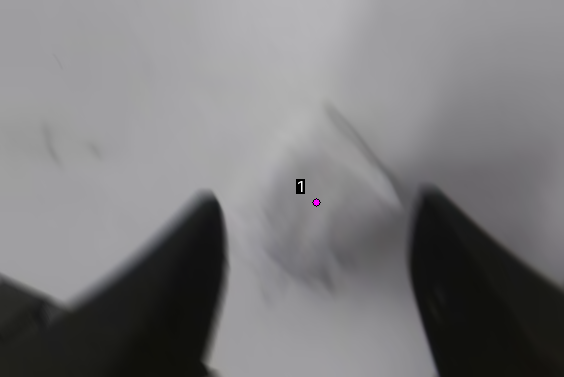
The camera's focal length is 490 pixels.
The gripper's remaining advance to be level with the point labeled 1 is 0.055 metres.
